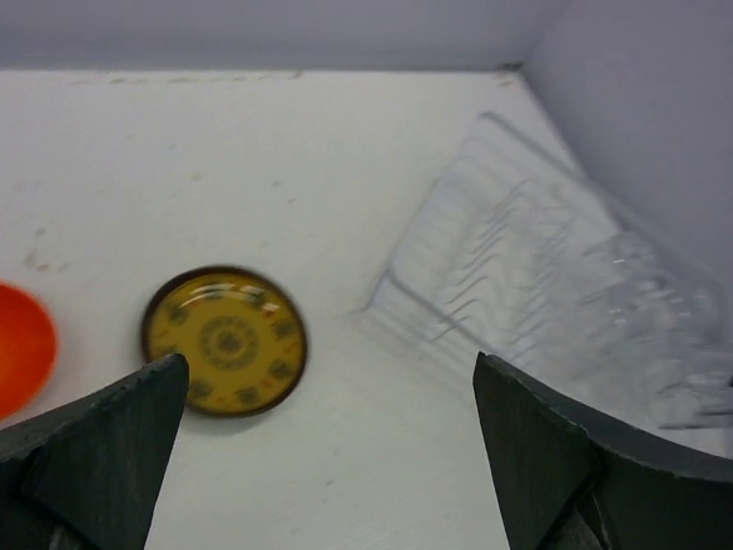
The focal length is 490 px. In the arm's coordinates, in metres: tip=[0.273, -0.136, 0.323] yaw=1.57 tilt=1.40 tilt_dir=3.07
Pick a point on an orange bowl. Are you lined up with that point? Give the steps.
Orange bowl: at (0, 338)
Going straight down, the gripper lands at: (203, 518)
Gap right in the image: about -0.174 m
Gap up in the image: about 0.115 m
Image right, in the arm's axes = (cos(yaw), sin(yaw)) = (cos(1.57), sin(1.57)) = (0.001, 1.000)
Image up, in the arm's axes = (-sin(yaw), cos(yaw)) = (-1.000, 0.001)
Move = gap right * image right + gap up * image up = -0.174 * (0.001, 1.000) + 0.115 * (-1.000, 0.001) = (-0.115, -0.174) m
Goal = tip + move = (0.273, -0.136) + (-0.115, -0.174) = (0.158, -0.310) m
Distance to move = sqrt((-0.115)^2 + (-0.174)^2) = 0.209 m
Lined up (within 0.02 m)? 0.209 >= 0.02, so no
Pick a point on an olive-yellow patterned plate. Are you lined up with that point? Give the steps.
Olive-yellow patterned plate: at (237, 328)
Going straight down, the gripper lands at: (203, 518)
Gap right in the image: about 0.005 m
Gap up in the image: about 0.163 m
Image right, in the arm's axes = (cos(yaw), sin(yaw)) = (cos(1.57), sin(1.57)) = (0.001, 1.000)
Image up, in the arm's axes = (-sin(yaw), cos(yaw)) = (-1.000, 0.001)
Move = gap right * image right + gap up * image up = 0.005 * (0.001, 1.000) + 0.163 * (-1.000, 0.001) = (-0.163, 0.005) m
Goal = tip + move = (0.273, -0.136) + (-0.163, 0.005) = (0.110, -0.131) m
Distance to move = sqrt((-0.163)^2 + 0.005^2) = 0.163 m
Lined up (within 0.02 m)? 0.163 >= 0.02, so no
